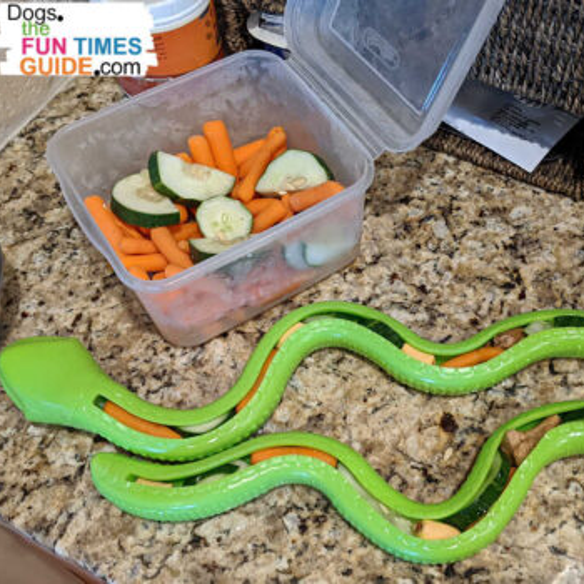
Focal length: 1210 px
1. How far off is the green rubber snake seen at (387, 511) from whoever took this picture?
About 710 millimeters
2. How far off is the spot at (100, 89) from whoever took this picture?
About 921 millimeters
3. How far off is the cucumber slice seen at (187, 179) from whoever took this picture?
About 806 millimeters
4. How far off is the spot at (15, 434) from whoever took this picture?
About 744 millimeters
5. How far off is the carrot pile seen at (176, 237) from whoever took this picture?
About 805 millimeters
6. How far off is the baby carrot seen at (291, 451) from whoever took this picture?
About 722 millimeters
